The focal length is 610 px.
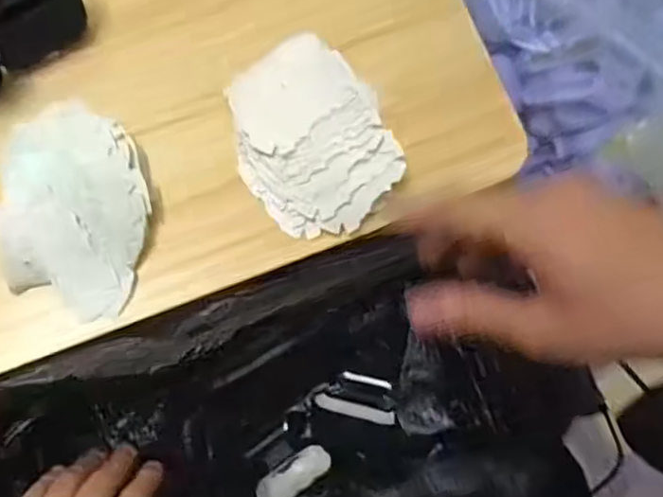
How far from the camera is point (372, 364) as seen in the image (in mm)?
443

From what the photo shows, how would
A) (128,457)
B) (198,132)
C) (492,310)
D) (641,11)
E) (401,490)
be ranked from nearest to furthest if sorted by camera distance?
(492,310) < (128,457) < (401,490) < (198,132) < (641,11)

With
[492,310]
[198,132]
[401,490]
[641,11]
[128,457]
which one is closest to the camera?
[492,310]

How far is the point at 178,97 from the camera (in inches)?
16.34

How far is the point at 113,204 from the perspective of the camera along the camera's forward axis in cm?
34.6

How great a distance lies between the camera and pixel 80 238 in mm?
342

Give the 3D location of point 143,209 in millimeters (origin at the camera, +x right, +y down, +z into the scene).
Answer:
(-113, -22, 354)

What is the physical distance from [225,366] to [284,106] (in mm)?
176

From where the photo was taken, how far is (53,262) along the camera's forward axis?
0.339 meters

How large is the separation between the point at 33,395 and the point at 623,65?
614 mm

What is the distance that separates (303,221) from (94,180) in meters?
0.128

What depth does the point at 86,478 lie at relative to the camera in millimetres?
296

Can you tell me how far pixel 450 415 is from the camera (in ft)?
1.316

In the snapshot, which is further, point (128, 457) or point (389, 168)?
point (389, 168)

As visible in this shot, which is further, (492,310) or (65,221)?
(65,221)

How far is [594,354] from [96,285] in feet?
0.869

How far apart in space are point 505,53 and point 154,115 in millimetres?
400

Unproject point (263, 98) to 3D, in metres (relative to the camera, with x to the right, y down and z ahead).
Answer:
(-0.043, -0.086, 0.370)

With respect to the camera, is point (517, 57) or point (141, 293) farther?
point (517, 57)

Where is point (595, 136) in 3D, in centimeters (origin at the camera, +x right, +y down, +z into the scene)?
(26.1, -10.7, 68.2)

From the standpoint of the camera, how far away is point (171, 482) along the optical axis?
388 millimetres

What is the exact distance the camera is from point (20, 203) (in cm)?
33.4

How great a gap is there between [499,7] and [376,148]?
34.7cm
